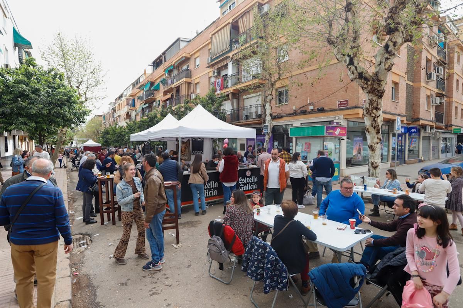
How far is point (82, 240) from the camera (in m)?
5.24
